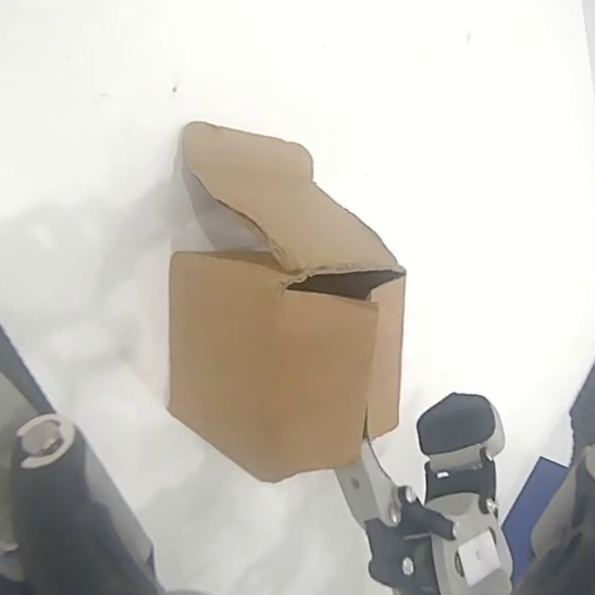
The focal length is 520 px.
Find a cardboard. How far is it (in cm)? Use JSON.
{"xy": [286, 336], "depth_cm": 20.2}
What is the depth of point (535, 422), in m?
0.599
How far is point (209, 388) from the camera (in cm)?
23.5
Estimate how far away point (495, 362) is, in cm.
50.0
